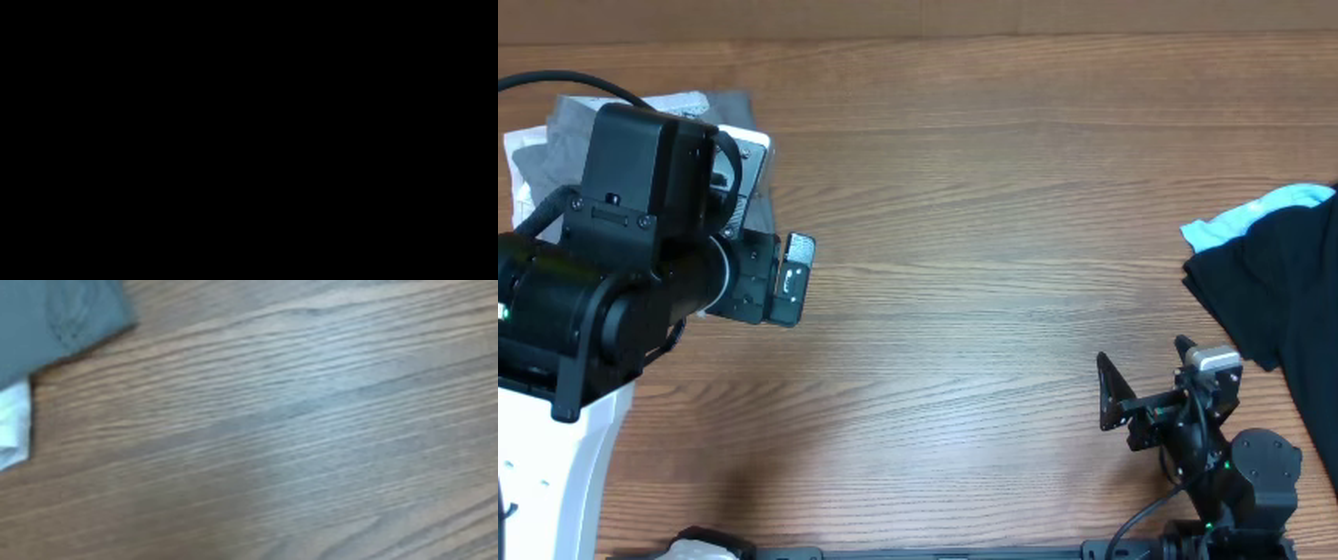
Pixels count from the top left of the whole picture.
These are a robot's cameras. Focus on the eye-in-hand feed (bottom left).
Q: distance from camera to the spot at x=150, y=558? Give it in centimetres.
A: Around 44.1 centimetres.
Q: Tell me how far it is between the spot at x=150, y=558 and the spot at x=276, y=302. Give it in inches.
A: Looks like 8.1 inches.
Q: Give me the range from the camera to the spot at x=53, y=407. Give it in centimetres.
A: 44.9 centimetres or so.
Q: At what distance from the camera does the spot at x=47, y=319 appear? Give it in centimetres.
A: About 40.5 centimetres from the camera.
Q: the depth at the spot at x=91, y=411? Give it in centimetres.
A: The spot at x=91, y=411 sits about 44.8 centimetres away.
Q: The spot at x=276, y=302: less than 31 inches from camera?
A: Yes.
